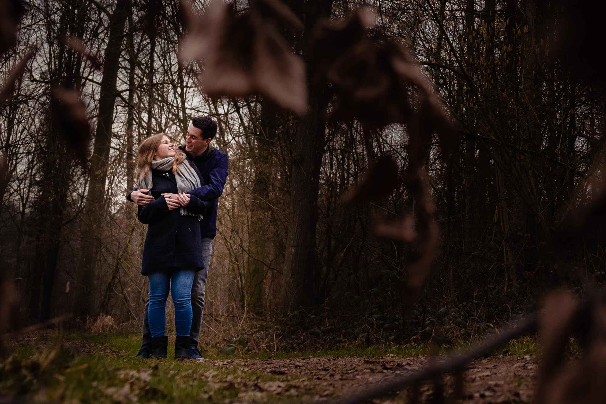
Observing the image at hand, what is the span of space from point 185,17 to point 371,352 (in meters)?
5.19

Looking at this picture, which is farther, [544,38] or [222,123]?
[222,123]

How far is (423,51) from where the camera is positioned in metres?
5.78

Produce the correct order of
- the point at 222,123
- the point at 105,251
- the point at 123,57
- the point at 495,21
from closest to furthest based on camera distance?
the point at 123,57 < the point at 495,21 < the point at 222,123 < the point at 105,251

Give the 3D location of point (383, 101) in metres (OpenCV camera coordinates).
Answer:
(0.14, -0.17, 0.84)

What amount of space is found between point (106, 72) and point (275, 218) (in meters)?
7.54

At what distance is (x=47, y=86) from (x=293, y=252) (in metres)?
6.21

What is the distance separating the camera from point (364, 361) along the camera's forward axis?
152 inches

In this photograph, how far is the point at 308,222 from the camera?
756 cm

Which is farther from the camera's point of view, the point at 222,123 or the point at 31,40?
the point at 222,123

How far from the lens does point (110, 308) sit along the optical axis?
13.9m

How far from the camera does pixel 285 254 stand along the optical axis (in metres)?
7.91

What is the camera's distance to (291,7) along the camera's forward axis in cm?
92

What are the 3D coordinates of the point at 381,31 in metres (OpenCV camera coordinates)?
(0.14, -0.30, 0.89)

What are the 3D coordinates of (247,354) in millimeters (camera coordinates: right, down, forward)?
(-699, 1920, 6277)

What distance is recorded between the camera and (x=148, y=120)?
990 centimetres

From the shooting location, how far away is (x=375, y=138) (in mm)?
1062

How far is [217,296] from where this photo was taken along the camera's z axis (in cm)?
795

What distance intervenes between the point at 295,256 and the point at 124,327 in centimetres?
590

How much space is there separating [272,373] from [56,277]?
50.8ft

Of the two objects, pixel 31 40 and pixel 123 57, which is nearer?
pixel 31 40

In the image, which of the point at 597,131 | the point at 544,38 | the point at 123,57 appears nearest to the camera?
the point at 544,38

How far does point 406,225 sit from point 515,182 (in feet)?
19.9
